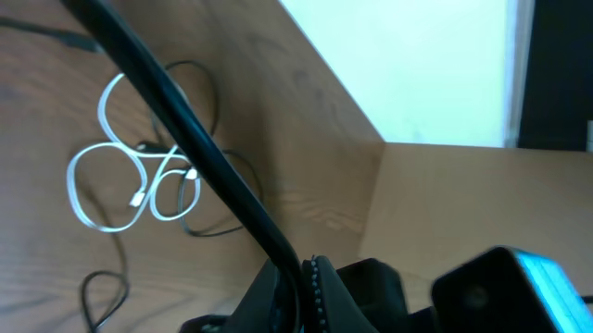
Comparing how far pixel x=335, y=199 and pixel x=124, y=289 are from the camera, the nearer is pixel x=124, y=289.
The nearer to the camera, of pixel x=389, y=186 and pixel x=44, y=50, is pixel x=44, y=50.
The z-distance from the camera to pixel x=372, y=169 is 1009 mm.
Measured point to point, pixel x=124, y=289 and pixel x=44, y=50 are 287 mm apart.
Relative to the camera, pixel x=416, y=180 sits at a depth of 970 mm.
In this image, the depth of pixel x=46, y=130 is roughly 300 mm.
distance from pixel x=416, y=180 to pixel x=389, y=186 is roughly 88 mm
